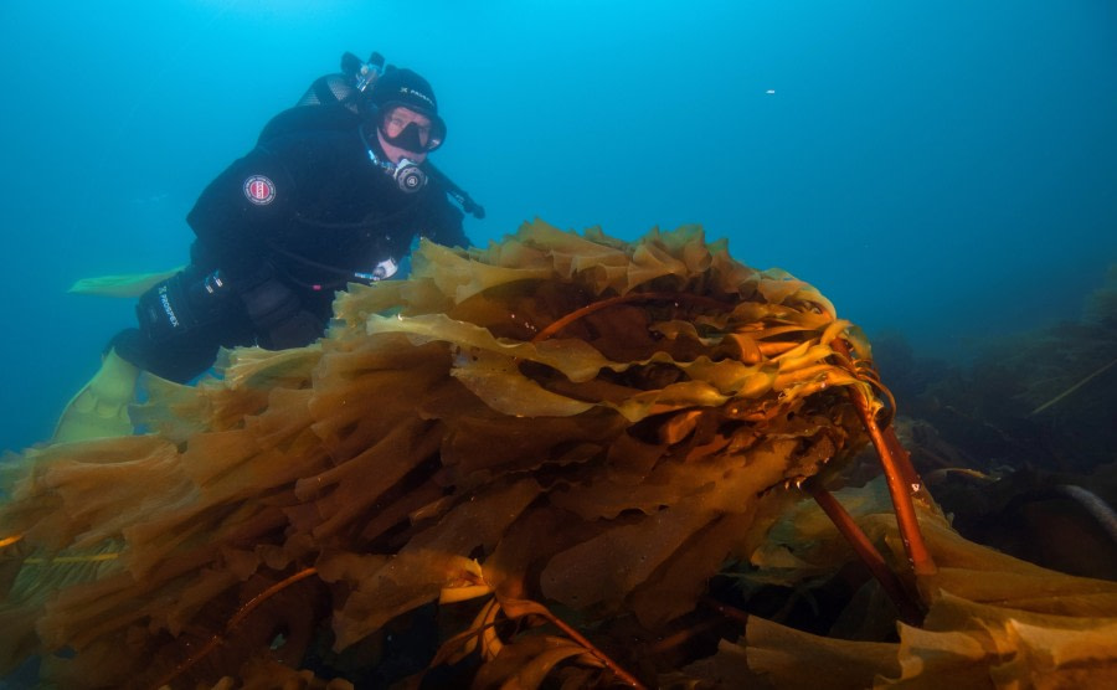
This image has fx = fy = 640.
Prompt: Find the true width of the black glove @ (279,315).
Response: 0.15 m

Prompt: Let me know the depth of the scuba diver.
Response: 1.65 m

